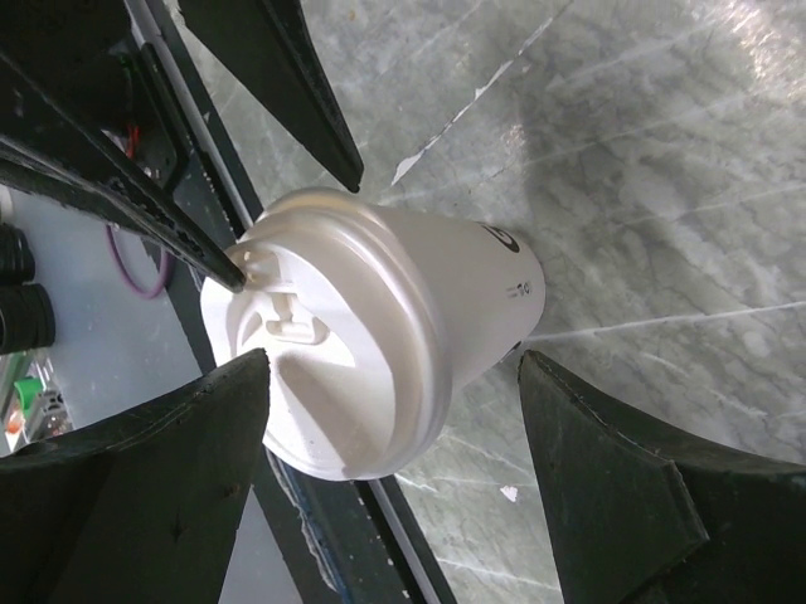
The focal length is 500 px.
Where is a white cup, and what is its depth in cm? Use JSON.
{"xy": [375, 307], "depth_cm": 12.8}
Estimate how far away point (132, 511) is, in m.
0.08
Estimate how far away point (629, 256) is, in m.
0.20
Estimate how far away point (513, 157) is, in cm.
22.7
